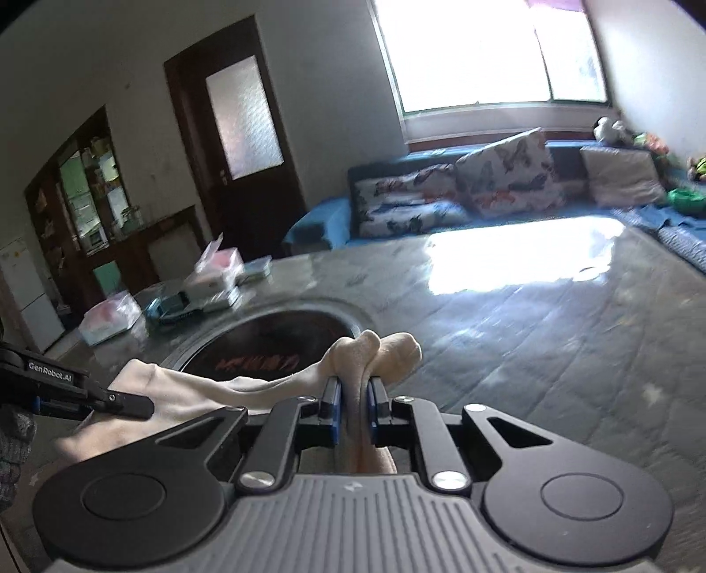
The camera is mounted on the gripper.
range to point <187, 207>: 2.44 metres
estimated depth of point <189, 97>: 2.11 metres
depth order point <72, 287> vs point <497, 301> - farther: Point <72, 287>
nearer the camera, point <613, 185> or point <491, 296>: Point <491, 296>
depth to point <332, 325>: 0.40 metres
